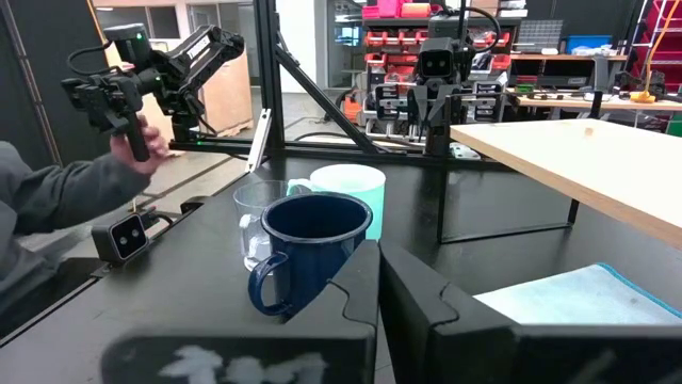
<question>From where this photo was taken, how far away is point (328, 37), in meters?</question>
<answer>approximately 4.236 meters</answer>
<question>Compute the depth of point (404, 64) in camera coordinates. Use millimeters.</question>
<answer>approximately 2341 millimeters</answer>
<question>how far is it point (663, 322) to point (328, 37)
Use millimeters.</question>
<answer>approximately 4444 millimeters</answer>
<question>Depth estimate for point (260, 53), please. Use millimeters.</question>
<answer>approximately 708 millimeters</answer>
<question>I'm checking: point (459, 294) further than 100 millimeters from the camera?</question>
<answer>no</answer>
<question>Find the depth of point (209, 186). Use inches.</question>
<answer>approximately 107.5 inches</answer>
